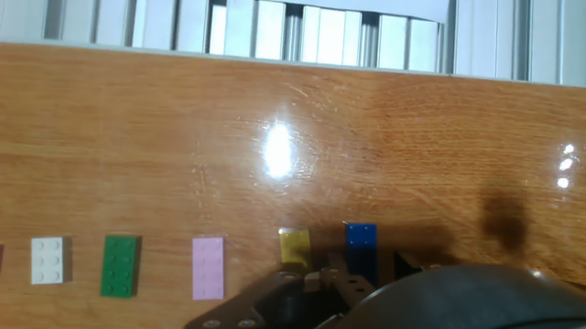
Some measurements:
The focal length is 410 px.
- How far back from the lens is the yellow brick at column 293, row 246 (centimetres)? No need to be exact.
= 23
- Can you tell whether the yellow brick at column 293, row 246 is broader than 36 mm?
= No.
